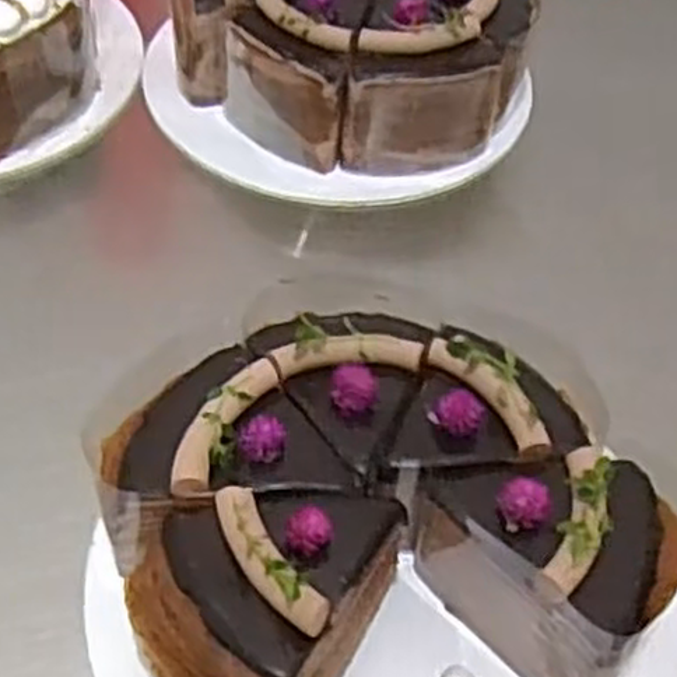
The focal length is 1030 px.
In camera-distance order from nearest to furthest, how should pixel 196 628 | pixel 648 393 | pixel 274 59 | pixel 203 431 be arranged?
1. pixel 196 628
2. pixel 203 431
3. pixel 648 393
4. pixel 274 59

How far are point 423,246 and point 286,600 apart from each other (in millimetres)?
248

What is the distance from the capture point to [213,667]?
303 millimetres

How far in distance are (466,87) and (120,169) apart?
0.180 metres

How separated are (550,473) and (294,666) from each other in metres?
0.109

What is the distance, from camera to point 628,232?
522 millimetres

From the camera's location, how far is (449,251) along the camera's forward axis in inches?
19.94

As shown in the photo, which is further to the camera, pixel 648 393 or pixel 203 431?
pixel 648 393

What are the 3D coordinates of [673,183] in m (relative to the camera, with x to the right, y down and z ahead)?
(0.176, -0.081, 0.552)

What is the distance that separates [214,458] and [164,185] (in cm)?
22.6

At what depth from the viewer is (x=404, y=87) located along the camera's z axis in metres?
0.494

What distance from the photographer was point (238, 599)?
310 mm

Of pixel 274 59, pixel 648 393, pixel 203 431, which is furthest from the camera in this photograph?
pixel 274 59

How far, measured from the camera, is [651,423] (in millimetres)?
438

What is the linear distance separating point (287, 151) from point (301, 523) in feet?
0.843

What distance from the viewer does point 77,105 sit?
0.547 m

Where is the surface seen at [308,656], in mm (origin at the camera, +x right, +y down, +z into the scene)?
(-9, 94, 303)

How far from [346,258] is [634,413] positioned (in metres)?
0.151

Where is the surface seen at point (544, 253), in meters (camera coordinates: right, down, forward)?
(0.099, -0.040, 0.501)

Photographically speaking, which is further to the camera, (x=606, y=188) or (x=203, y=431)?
(x=606, y=188)

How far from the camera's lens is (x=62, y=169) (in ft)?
1.771

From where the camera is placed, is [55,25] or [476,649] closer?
[476,649]

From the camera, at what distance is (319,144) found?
515mm
